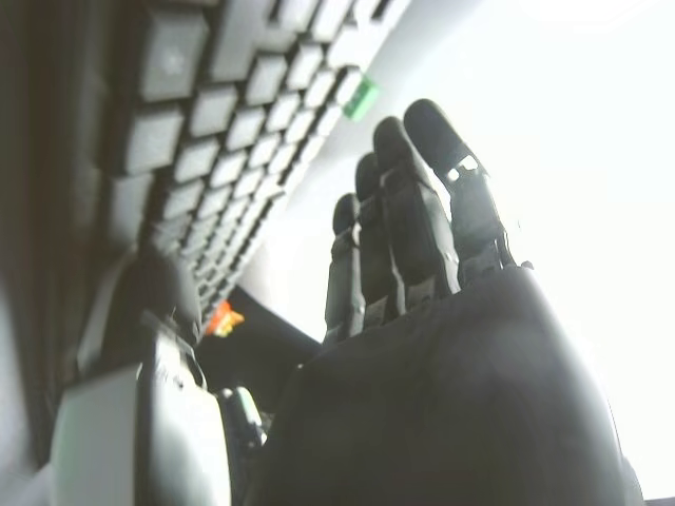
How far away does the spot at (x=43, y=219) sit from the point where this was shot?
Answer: 0.104 meters
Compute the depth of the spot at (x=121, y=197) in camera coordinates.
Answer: 0.105 meters
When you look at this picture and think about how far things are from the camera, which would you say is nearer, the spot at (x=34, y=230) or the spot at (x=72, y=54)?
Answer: the spot at (x=72, y=54)
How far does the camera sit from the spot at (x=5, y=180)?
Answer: 0.088 meters
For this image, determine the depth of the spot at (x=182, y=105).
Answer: 0.098 meters
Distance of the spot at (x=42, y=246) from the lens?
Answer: 0.112 meters
